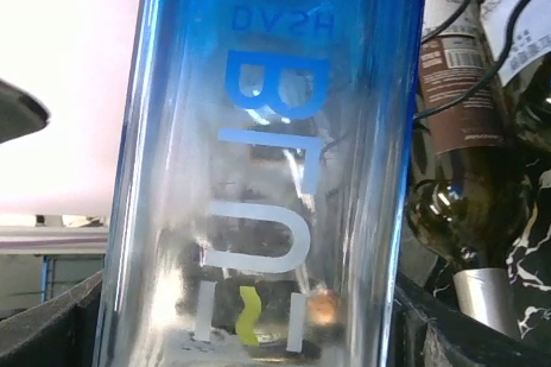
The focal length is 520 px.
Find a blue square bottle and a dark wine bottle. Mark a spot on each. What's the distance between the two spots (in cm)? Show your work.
Blue square bottle: at (244, 341), depth ~ 9.8 cm
Dark wine bottle: at (467, 201), depth ~ 28.6 cm
Gap in the image plane ~ 11.6 cm
Depth gap = 28.6 - 9.8 = 18.8 cm
Straight-line distance = sqrt(gap in the image plane**2 + depth gap**2) = sqrt(11.6**2 + 18.8**2) = 22.1 cm
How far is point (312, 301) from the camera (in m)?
0.100
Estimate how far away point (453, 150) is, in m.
0.289
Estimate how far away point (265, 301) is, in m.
0.099
